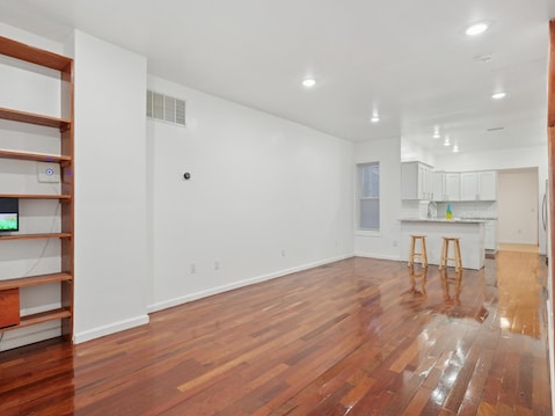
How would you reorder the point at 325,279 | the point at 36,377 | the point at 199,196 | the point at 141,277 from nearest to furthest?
the point at 36,377 < the point at 141,277 < the point at 199,196 < the point at 325,279

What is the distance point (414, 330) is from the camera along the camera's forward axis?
3.45 metres

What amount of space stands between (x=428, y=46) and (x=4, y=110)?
4084 millimetres

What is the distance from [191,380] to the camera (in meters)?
2.30

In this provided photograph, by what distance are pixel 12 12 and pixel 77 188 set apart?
5.13 ft

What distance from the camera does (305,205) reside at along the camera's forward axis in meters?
6.66

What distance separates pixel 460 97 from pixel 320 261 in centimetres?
385

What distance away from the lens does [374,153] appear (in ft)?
26.9

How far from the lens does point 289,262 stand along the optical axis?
6154 mm

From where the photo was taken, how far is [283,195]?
6029mm

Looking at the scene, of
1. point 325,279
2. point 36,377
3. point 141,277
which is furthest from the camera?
point 325,279

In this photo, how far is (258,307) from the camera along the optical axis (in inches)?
159

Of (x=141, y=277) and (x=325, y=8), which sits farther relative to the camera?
(x=141, y=277)

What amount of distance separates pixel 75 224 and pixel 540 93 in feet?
21.0

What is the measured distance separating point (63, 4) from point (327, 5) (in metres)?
2.18

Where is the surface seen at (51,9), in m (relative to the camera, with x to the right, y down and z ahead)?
(-1.92, -1.68, 2.51)

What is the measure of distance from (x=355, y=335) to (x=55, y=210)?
3.19 m

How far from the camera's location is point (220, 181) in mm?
4751

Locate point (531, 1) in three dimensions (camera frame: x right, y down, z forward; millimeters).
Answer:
(2043, -1684, 2870)

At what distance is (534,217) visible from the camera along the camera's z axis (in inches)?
412

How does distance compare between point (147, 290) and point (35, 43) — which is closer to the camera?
point (35, 43)

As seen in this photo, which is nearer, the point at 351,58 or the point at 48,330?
the point at 48,330

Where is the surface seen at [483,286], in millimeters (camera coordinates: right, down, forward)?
(3197, 1239, 5457)
